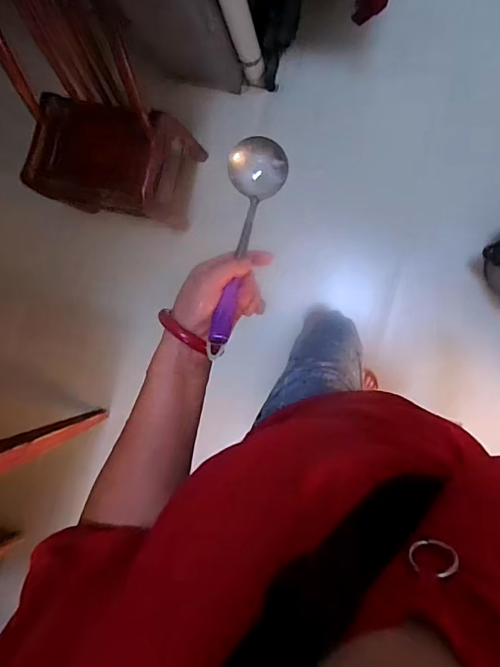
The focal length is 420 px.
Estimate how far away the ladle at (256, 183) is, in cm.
44.7
